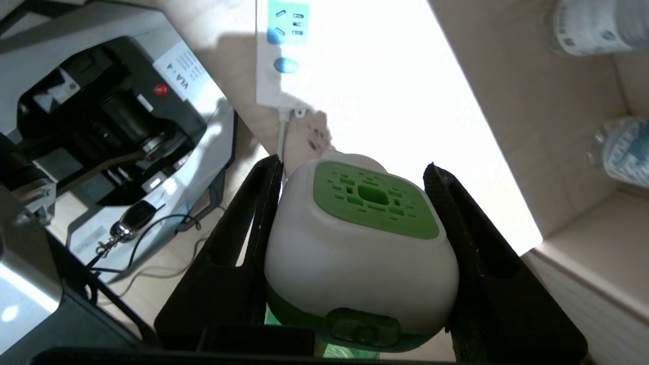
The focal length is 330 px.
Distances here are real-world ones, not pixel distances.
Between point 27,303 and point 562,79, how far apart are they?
0.523 m

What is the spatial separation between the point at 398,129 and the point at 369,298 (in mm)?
265

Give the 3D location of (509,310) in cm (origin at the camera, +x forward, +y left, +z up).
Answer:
(6.5, -3.7, -2.5)

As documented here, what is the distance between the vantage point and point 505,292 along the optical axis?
2.73 inches

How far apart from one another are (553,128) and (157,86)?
2.587ft

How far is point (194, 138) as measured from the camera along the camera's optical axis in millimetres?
813

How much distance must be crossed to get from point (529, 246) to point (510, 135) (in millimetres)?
141

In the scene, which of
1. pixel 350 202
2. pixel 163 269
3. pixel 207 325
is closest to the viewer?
pixel 207 325

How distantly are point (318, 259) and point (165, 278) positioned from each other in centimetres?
129.0

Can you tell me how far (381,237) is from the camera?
0.076 meters

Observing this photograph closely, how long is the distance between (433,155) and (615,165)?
0.193 metres

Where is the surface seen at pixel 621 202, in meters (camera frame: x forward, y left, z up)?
(0.373, -0.342, -0.021)

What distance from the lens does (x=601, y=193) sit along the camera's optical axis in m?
0.384

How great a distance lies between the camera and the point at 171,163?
2.924 feet

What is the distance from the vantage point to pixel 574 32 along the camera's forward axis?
0.929 feet

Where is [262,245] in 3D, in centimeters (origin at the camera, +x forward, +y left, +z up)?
(8.6, 1.7, -1.6)

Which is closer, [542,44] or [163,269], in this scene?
[542,44]

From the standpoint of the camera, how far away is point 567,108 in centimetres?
34.6

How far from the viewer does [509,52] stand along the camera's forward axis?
321mm

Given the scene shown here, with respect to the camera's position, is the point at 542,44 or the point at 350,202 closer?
the point at 350,202

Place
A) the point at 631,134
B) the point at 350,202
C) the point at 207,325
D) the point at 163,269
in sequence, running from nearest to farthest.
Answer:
the point at 207,325 → the point at 350,202 → the point at 631,134 → the point at 163,269

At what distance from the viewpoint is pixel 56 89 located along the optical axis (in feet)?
2.536

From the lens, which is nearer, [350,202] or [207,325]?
[207,325]
